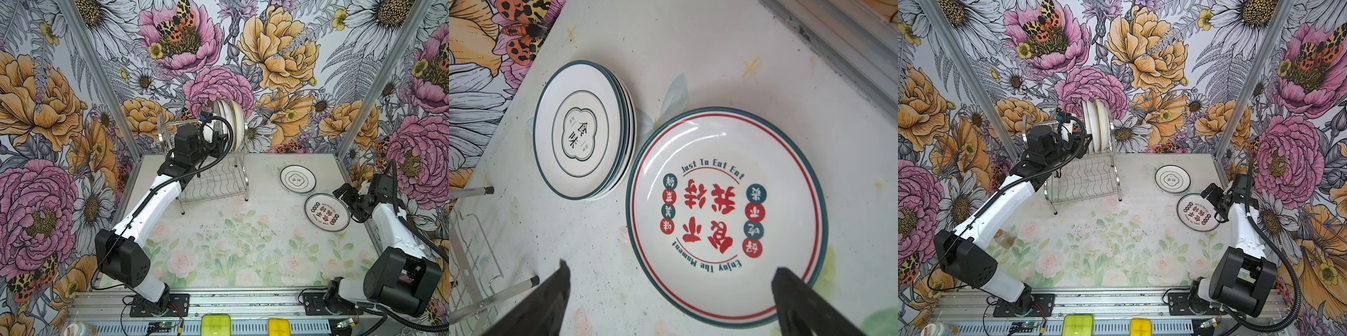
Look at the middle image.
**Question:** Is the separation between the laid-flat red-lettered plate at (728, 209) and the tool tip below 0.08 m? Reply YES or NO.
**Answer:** NO

